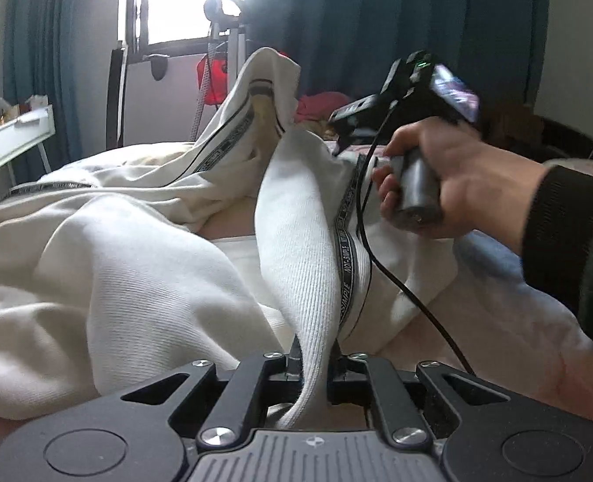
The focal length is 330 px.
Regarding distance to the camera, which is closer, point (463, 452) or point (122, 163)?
point (463, 452)

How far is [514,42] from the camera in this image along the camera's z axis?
51.39 inches

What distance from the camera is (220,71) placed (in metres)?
1.065

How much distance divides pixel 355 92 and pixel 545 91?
3.905 feet

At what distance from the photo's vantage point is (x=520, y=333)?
23.3cm

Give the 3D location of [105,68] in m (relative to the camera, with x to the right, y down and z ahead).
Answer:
(-1.056, -0.958, 1.388)

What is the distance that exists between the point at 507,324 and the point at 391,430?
253mm

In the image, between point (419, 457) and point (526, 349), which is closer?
point (419, 457)

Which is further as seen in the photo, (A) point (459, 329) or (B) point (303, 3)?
(B) point (303, 3)

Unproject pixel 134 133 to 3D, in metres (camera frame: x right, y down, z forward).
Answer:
(-0.891, -0.593, 1.572)

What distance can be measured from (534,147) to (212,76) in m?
1.382

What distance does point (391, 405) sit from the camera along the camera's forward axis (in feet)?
0.225

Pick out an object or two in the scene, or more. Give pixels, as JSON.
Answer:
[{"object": "white desk", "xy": [6, 141]}, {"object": "cream garment", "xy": [136, 273]}, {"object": "black cable", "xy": [400, 286]}]

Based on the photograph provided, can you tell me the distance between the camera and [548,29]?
1.193 m

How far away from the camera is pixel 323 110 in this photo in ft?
4.391

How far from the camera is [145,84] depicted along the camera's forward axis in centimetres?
145.8

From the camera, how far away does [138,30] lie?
1.411m

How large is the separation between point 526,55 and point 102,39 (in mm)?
2393
